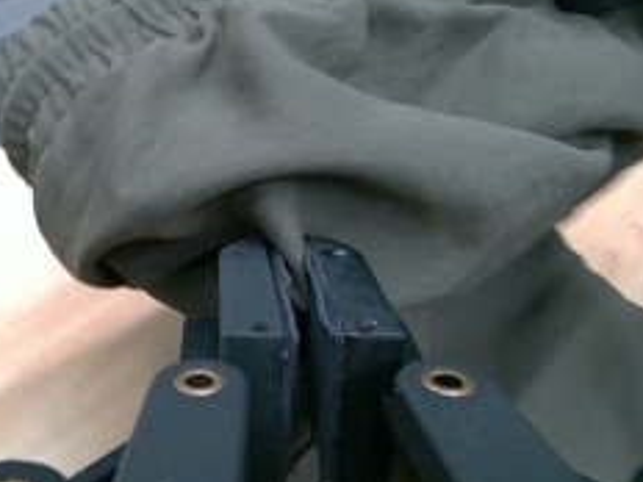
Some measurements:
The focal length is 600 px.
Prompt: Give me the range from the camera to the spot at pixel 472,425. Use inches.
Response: 2.6 in.

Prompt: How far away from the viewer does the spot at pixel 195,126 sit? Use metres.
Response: 0.117 m.

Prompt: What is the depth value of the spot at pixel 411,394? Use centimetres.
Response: 7.0 cm.

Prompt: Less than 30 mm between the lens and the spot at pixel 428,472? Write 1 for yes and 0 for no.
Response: 0

